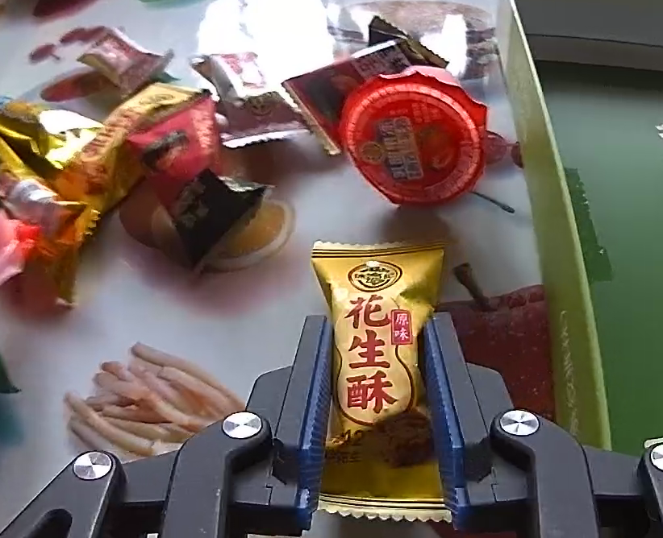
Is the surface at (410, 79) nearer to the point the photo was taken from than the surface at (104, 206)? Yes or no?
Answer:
yes
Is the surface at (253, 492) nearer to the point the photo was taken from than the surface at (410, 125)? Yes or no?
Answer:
yes
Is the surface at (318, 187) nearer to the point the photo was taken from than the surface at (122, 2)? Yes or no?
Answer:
yes
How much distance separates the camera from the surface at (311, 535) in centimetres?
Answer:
11.5 centimetres
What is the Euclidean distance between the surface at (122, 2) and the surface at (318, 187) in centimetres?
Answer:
24.9 centimetres
